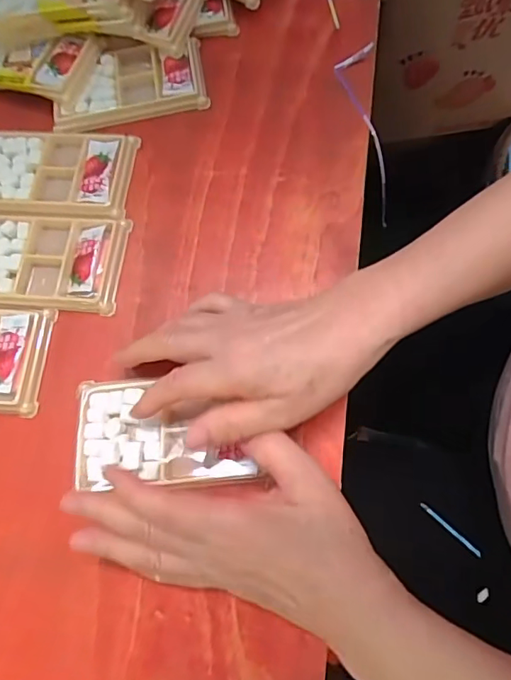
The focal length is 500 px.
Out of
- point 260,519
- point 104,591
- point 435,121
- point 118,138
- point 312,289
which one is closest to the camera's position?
point 260,519

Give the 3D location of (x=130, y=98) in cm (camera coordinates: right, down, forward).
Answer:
(-11.3, -22.0, 44.1)

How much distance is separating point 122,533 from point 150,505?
0.111ft

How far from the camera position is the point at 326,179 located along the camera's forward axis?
39.3 cm

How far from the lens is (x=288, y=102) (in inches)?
16.46

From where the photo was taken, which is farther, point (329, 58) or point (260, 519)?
point (329, 58)

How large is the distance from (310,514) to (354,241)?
0.659ft

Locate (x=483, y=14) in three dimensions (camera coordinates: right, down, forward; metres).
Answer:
(0.295, -0.424, 0.595)

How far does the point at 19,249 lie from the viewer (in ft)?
1.314

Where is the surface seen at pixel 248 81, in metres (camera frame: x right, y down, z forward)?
(-0.006, -0.232, 0.427)

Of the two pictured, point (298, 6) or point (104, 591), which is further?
point (298, 6)

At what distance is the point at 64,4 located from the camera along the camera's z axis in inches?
16.12

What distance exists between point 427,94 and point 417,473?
56.7 cm

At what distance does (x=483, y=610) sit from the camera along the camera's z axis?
0.396m

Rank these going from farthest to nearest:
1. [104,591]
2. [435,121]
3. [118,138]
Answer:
[435,121]
[118,138]
[104,591]

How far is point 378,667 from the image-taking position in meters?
0.260

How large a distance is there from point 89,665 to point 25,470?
127mm

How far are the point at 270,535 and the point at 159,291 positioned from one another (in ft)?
0.659

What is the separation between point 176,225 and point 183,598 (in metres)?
0.263

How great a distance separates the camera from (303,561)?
269 millimetres

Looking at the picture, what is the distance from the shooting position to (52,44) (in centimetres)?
43.3

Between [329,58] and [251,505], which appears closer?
[251,505]

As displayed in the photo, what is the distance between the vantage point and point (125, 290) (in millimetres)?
391
